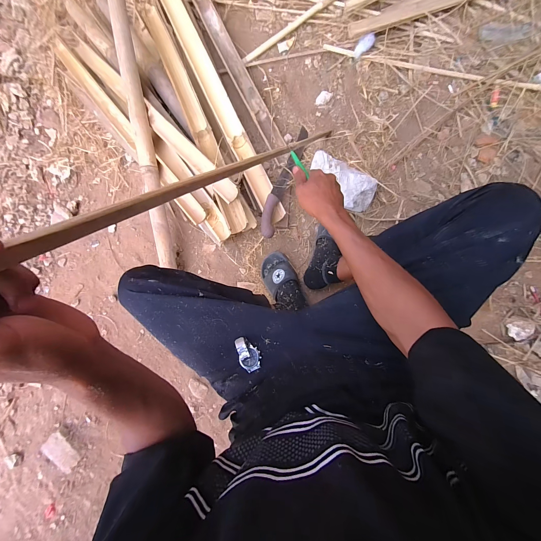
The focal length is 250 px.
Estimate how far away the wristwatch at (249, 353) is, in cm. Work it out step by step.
Opposite edges: (242, 337), (251, 372)
Actual span ~ 6.7 cm
Span in pixels = sqrt((251 - 242)**2 + (372 - 337)**2) = 36 px
Depth = focal length * actual span / span in pixels = 250 * 6.7 / 36 = 46.5 cm
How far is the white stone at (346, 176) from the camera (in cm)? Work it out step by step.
Opposite edges: (310, 166), (373, 200)
Actual span ~ 20.9 cm
Span in pixels = sqrt((373 - 310)**2 + (200 - 166)**2) = 72 px
Depth = focal length * actual span / span in pixels = 250 * 20.9 / 72 = 72.6 cm
